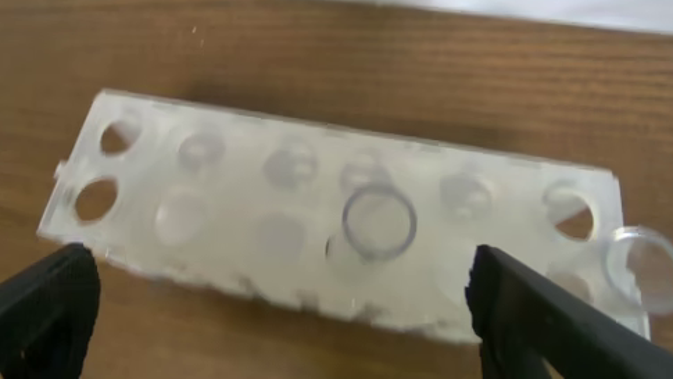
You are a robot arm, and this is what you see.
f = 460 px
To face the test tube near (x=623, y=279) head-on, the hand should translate 98 mm to the right and 24 mm down.
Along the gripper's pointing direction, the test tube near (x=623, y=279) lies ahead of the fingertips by 23 mm.
